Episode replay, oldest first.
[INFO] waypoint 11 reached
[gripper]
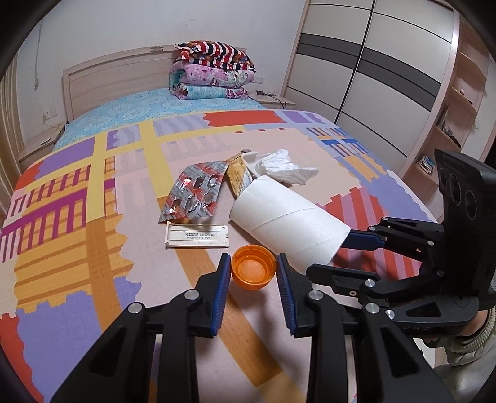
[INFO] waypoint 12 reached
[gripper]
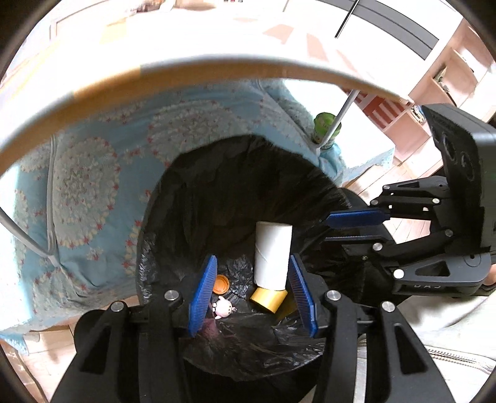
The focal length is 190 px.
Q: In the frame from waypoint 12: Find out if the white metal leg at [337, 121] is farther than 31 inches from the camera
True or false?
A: false
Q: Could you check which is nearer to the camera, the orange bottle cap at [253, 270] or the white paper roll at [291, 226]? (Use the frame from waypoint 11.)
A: the orange bottle cap
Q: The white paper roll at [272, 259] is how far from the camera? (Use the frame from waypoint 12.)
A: 10.8 inches
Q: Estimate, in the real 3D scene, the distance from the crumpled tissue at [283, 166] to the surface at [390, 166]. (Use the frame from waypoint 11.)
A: 67.5 inches
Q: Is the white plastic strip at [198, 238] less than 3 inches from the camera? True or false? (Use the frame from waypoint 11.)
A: false
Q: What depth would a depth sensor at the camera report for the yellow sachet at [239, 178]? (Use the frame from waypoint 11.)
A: 8.1 inches
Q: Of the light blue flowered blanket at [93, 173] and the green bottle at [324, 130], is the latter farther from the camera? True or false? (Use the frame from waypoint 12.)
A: true
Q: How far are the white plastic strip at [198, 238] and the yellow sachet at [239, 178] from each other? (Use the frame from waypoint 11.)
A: 3.2 inches
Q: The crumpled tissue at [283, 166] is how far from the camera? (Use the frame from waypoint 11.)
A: 8.1 inches
